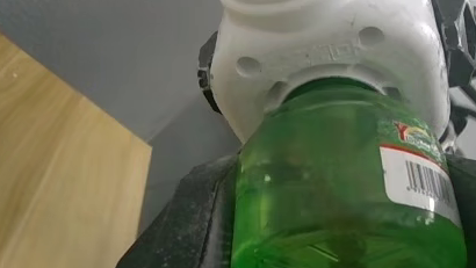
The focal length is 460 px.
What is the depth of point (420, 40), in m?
0.09
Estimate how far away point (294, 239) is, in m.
0.07
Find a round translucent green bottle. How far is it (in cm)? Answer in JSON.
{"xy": [348, 224], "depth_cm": 6.7}
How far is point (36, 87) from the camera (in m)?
0.48
